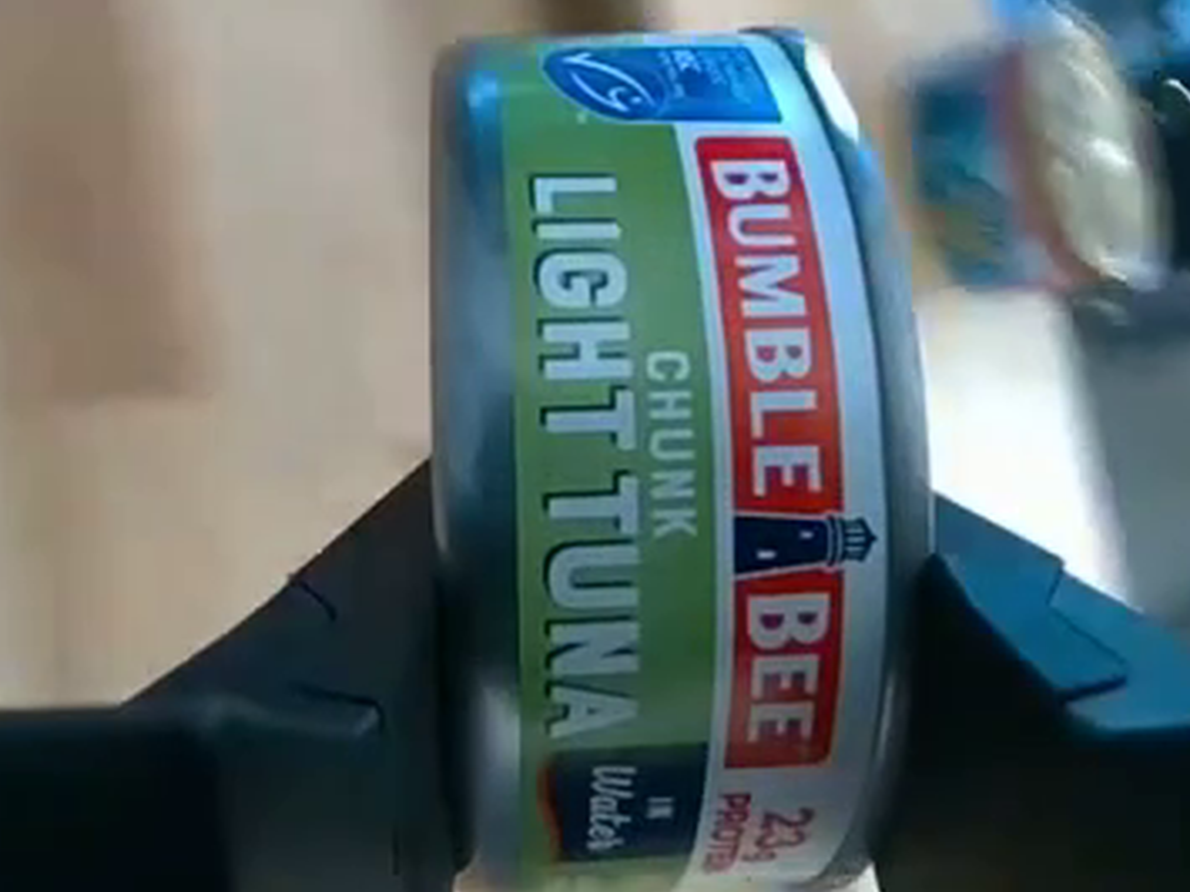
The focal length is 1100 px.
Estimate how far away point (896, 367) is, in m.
0.078
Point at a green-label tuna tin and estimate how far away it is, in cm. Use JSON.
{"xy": [682, 484], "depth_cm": 7.3}
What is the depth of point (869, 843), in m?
0.084
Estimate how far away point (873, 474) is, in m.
0.076
